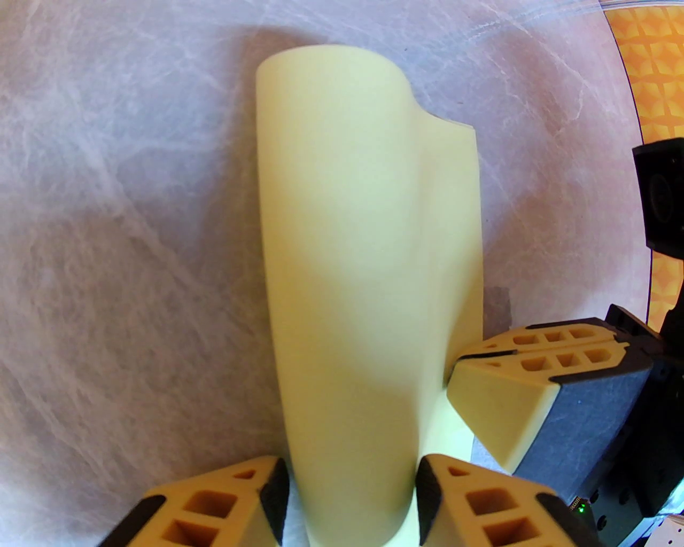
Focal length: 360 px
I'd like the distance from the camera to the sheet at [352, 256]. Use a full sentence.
The sheet at [352, 256] has a depth from the camera of 73 millimetres.

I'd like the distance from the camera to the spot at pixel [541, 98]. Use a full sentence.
The spot at pixel [541, 98] has a depth from the camera of 144 millimetres.

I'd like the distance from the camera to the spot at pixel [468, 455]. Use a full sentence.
The spot at pixel [468, 455] has a depth from the camera of 140 millimetres.

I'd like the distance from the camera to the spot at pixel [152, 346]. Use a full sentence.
The spot at pixel [152, 346] has a depth from the camera of 71 millimetres.

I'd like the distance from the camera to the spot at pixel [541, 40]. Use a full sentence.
The spot at pixel [541, 40] has a depth from the camera of 147 millimetres.

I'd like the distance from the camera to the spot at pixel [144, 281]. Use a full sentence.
The spot at pixel [144, 281] has a depth from the camera of 69 millimetres.

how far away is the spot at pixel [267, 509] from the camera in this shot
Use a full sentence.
Looking through the camera, the spot at pixel [267, 509] is about 69 millimetres away.

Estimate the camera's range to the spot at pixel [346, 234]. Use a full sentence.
The depth of the spot at pixel [346, 234] is 72 millimetres.

